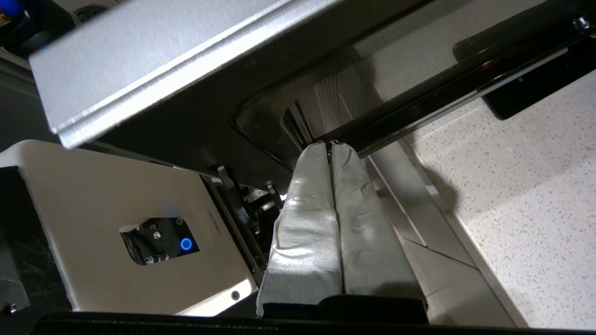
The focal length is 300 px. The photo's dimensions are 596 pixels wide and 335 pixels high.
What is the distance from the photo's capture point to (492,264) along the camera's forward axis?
0.301 meters

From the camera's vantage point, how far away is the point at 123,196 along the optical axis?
0.770ft

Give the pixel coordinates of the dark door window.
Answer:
(288, 107)

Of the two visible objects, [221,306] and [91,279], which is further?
[221,306]

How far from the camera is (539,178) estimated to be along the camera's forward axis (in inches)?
11.91

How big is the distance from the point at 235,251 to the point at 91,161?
0.654 feet

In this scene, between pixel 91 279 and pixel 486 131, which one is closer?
pixel 91 279

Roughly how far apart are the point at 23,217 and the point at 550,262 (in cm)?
42.1

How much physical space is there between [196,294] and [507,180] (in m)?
0.320

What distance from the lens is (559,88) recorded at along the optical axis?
0.303 m

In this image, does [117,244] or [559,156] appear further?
[559,156]

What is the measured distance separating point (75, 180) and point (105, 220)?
1.28 inches

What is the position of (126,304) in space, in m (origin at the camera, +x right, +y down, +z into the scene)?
(-0.103, 0.082, 0.178)

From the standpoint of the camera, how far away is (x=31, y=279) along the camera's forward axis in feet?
0.476

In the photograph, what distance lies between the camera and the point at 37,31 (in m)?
0.330

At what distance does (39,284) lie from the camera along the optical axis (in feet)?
0.479

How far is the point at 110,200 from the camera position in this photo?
217mm

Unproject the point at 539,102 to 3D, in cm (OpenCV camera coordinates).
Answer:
(25.1, -6.9, 30.9)
